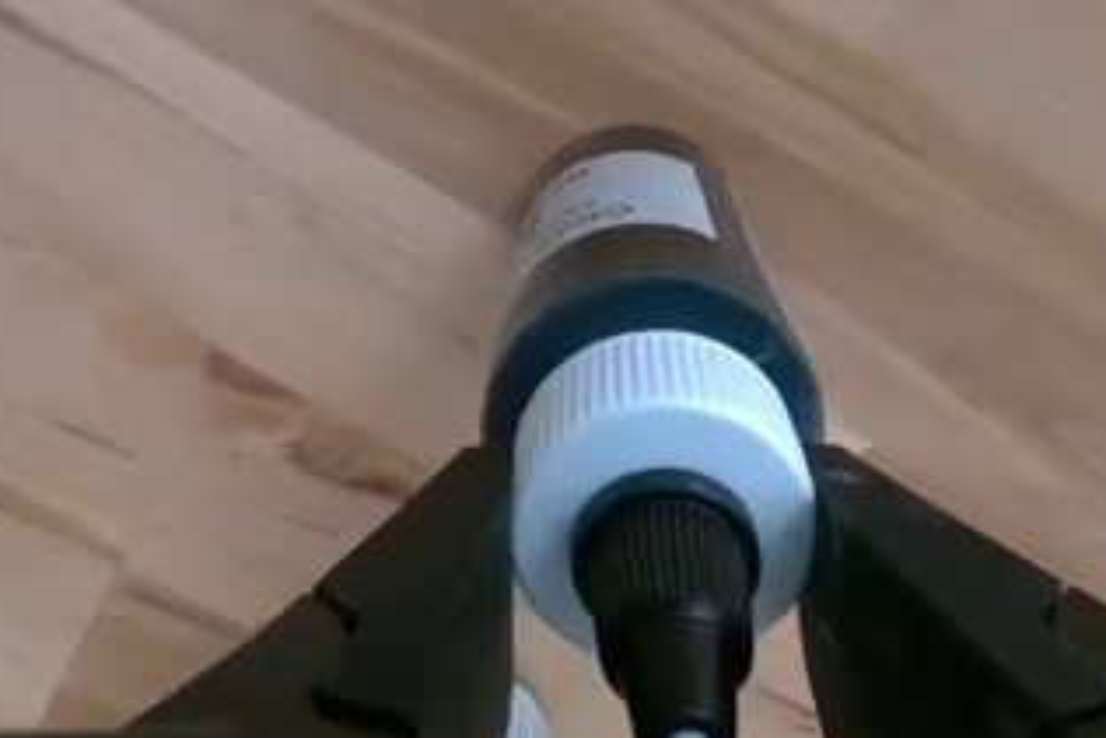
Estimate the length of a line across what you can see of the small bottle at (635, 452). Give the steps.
Real span ≈ 3.0 cm
Edge pixels: (493, 442), (807, 465)
Span in pixels = √((807 − 493)² + (465 − 442)²) = 315 px
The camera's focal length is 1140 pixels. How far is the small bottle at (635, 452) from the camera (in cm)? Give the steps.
Depth = focal length × real span ÷ span in pixels = 1140 × 3.0 ÷ 315 = 10.9 cm
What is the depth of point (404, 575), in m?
0.077
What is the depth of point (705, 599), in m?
0.091
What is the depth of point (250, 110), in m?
0.183
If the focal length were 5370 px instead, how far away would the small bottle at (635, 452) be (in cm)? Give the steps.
Depth = focal length × real span ÷ span in pixels = 5370 × 3.0 ÷ 315 = 51.1 cm
